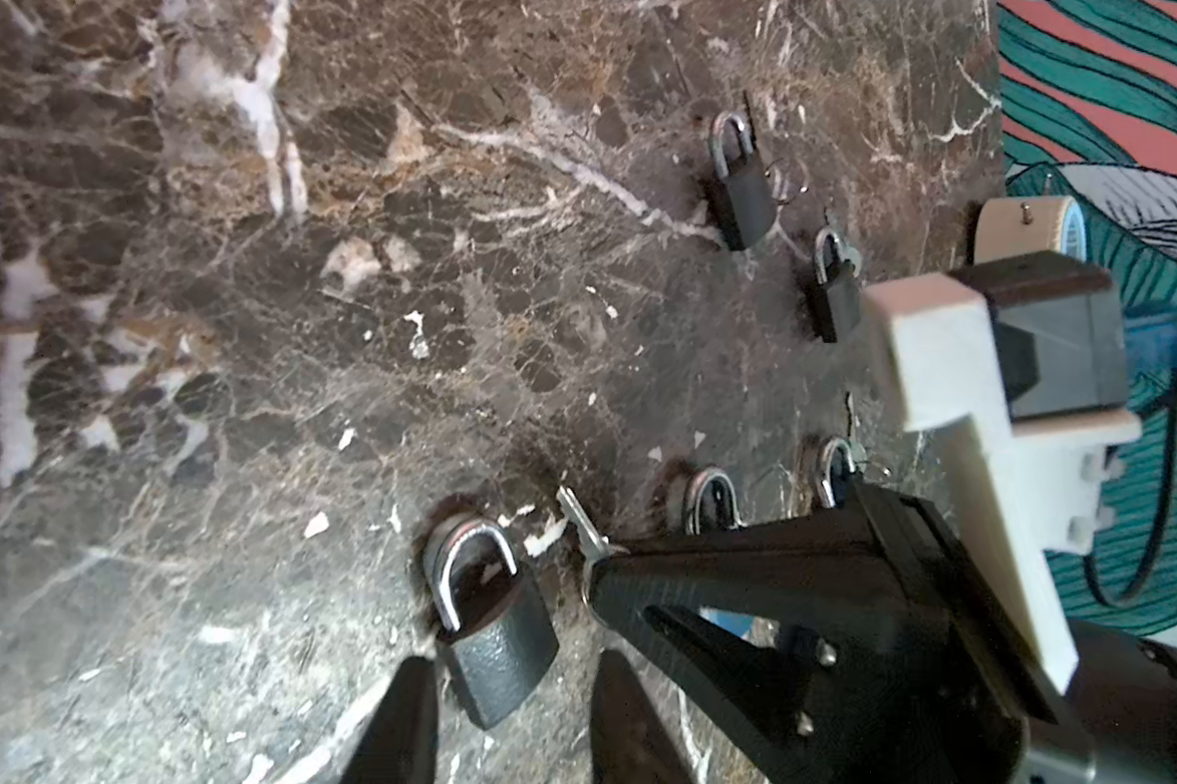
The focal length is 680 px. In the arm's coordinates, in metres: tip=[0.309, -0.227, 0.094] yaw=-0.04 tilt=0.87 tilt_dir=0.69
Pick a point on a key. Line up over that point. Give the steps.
Key: at (588, 534)
Where the gripper would land: (265, 562)
Error right in the image ≈ 0.104 m
Error up in the image ≈ -0.011 m, after correcting for the viewing angle (in raw pixels, the point is above the landing spot)
Image right, in the arm's axes = (cos(yaw), sin(yaw)) = (cos(-0.04), sin(-0.04)) = (0.999, -0.040)
Image up, in the arm's axes = (-sin(yaw), cos(yaw)) = (0.040, 0.999)
Move = error right × image right + error up × image up = 0.104 × (0.999, -0.040) + (-0.011) × (0.040, 0.999) = (0.103, -0.015) m
New position = tip + move = (0.309, -0.227) + (0.103, -0.015) = (0.412, -0.242) m
Distance to move = √(0.103² + (-0.015)²) = 0.104 m
Lined up before the move (within 0.02 m)? 0.104 ≥ 0.02, so no
